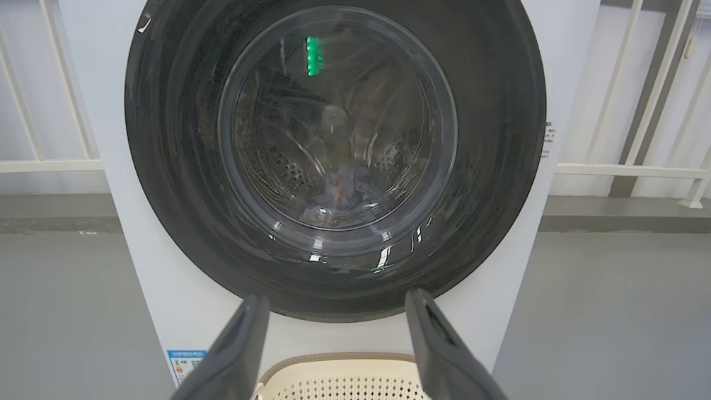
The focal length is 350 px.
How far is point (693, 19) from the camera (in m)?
1.028
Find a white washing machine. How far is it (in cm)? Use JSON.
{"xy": [318, 120], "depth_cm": 43.5}
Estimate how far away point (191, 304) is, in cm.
51.3
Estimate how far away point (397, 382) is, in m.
0.561
